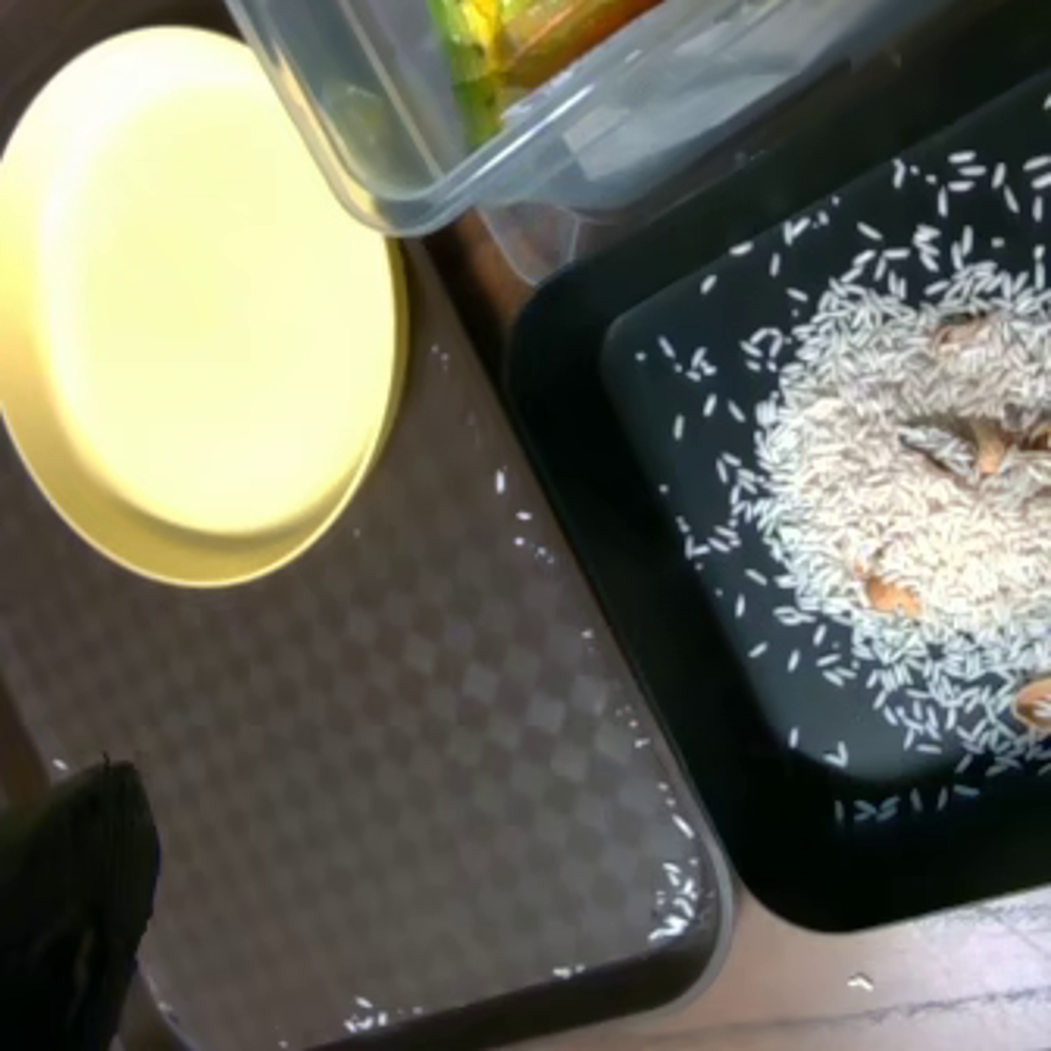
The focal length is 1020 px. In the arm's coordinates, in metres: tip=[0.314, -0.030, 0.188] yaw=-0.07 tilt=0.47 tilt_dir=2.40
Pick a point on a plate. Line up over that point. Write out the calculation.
Plate: pixel (189, 289)
Spot straight below the gripper: (915, 521)
Error right in the picture ≈ -0.252 m
Error up in the picture ≈ 0.065 m
Picture right, in the arm's axes = (cos(yaw), sin(yaw)) = (cos(-0.07), sin(-0.07)) = (0.998, -0.070)
Picture up, in the arm's axes = (-sin(yaw), cos(yaw)) = (0.070, 0.998)
Move = error right × picture right + error up × picture up = -0.252 × (0.998, -0.070) + 0.065 × (0.070, 0.998) = (-0.247, 0.083) m
New position = tip + move = (0.314, -0.030) + (-0.247, 0.083) = (0.067, 0.053) m
Distance to move = √((-0.247)² + 0.083²) = 0.261 m
Lined up already (within 0.02 m)? 0.261 ≥ 0.02, so no
